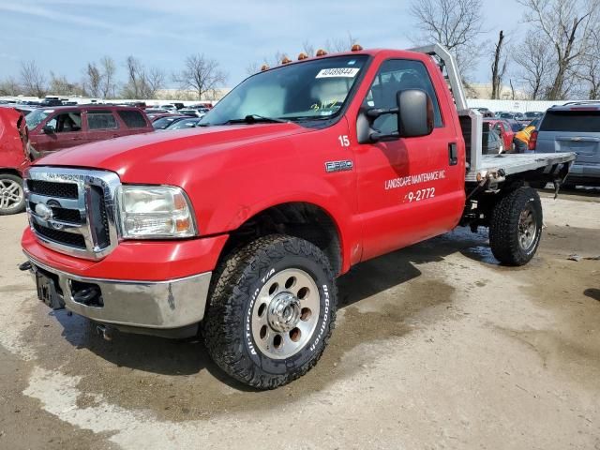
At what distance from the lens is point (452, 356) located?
3383mm

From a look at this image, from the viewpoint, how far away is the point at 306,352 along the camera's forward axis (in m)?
3.09

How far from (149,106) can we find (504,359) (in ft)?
130

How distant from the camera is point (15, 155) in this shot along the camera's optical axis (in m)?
8.59

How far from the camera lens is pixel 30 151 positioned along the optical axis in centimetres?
898

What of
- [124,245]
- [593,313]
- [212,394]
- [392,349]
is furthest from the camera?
[593,313]

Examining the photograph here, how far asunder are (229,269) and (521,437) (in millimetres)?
1744

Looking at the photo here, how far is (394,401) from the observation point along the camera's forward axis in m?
2.86

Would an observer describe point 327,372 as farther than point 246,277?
Yes

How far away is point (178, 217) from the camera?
248 cm

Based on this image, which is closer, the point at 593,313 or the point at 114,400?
the point at 114,400

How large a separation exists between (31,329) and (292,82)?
2.84 meters

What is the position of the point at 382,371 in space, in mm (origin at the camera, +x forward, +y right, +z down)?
(3203, 534, 944)

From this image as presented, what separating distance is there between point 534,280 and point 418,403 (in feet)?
9.05

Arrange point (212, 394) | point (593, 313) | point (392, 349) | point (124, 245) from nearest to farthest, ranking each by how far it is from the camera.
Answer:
1. point (124, 245)
2. point (212, 394)
3. point (392, 349)
4. point (593, 313)

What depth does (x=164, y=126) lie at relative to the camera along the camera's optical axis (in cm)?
1617

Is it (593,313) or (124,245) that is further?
(593,313)

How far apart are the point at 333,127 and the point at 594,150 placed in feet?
27.9

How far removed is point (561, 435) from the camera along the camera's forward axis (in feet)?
8.38

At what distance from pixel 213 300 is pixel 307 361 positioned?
0.79 m

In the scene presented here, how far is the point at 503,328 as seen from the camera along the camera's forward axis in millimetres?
3828

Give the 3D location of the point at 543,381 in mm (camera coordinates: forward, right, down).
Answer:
(3074, 1502, 964)

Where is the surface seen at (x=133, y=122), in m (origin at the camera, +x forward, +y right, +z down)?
(11.12, -3.72, -2.29)
